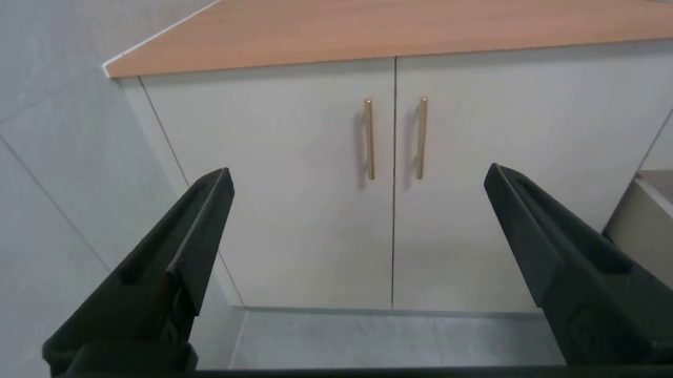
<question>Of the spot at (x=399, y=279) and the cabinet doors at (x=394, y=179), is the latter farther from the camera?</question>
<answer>no</answer>
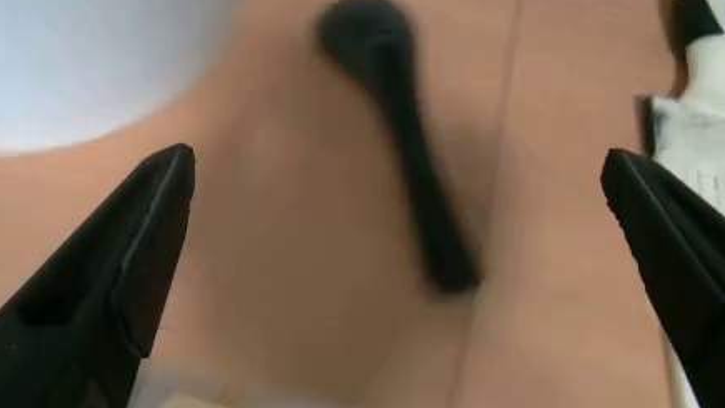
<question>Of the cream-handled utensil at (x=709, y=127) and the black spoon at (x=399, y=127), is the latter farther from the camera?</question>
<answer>no</answer>
